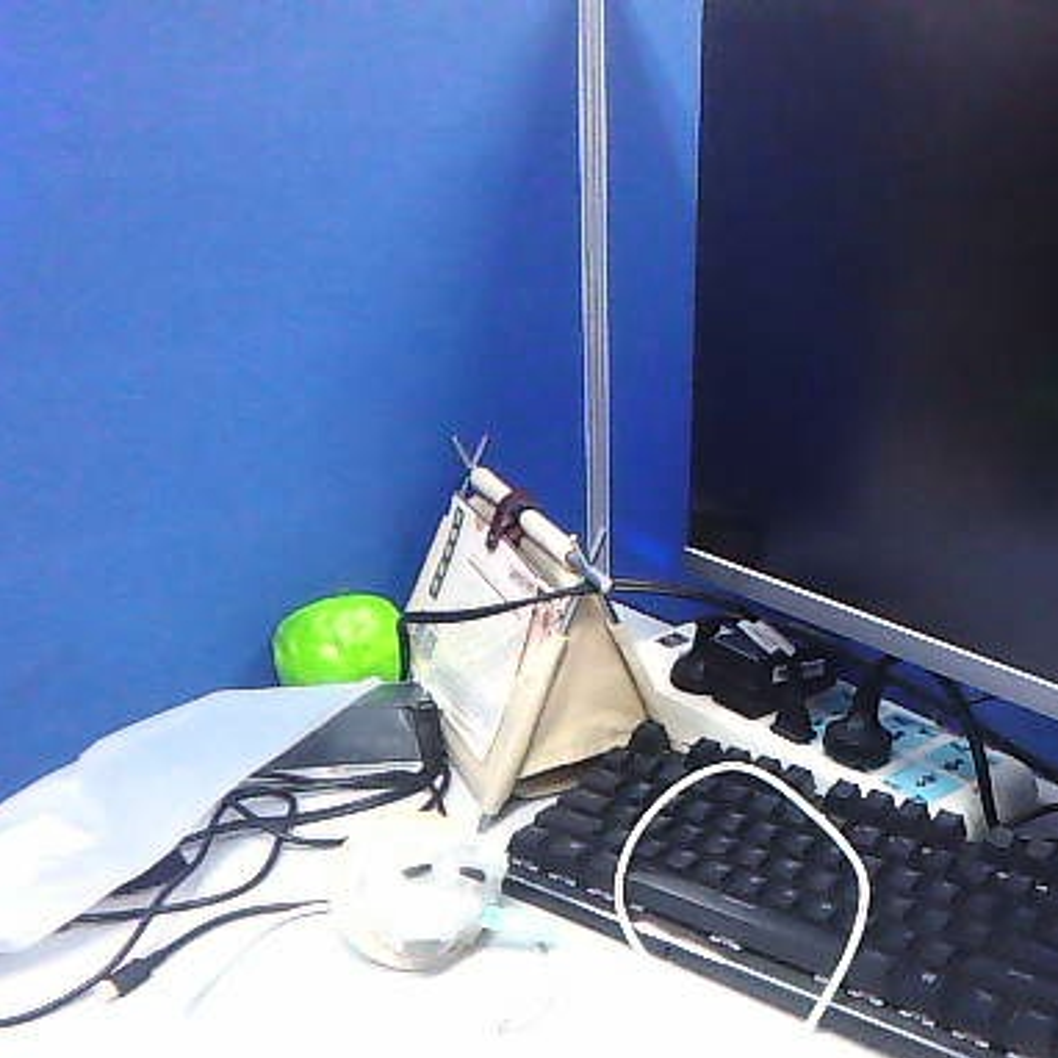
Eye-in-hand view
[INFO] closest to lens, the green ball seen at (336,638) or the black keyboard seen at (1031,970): the black keyboard
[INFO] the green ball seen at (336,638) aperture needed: 2.9 inches
